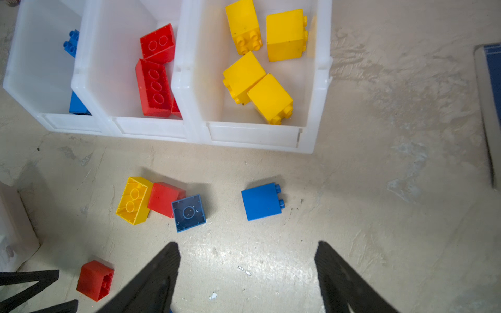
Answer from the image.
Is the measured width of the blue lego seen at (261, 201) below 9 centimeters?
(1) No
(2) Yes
(2) Yes
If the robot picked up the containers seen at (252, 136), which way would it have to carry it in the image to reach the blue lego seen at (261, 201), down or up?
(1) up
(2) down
(2) down
